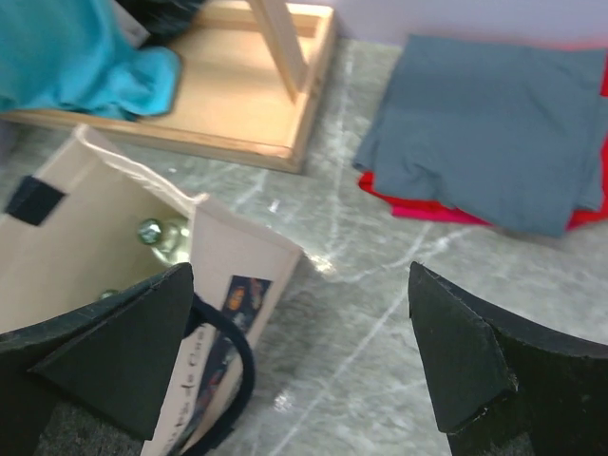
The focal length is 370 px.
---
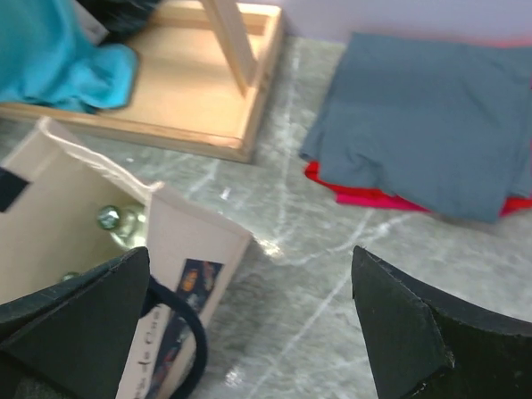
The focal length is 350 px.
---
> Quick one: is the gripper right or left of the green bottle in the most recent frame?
right
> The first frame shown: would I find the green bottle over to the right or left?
left
